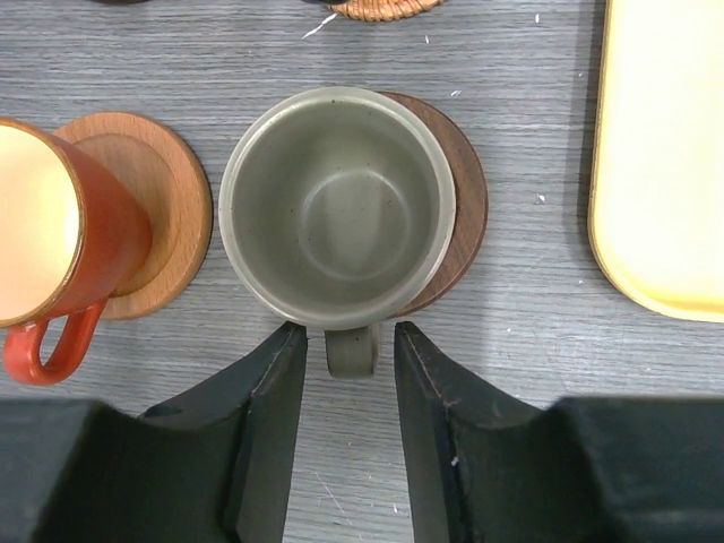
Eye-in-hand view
Question: Would a hand coming straight in from the left edge of the frame pass the orange cup at (74, 229)'s horizontal position before reaching the grey cup at (337, 197)'s?
Answer: Yes.

Question: To list the grey cup at (337, 197) ahead of the orange cup at (74, 229) when naming things across the image from one edge to the other, which edge, left or right, do you begin at?
Answer: Right.

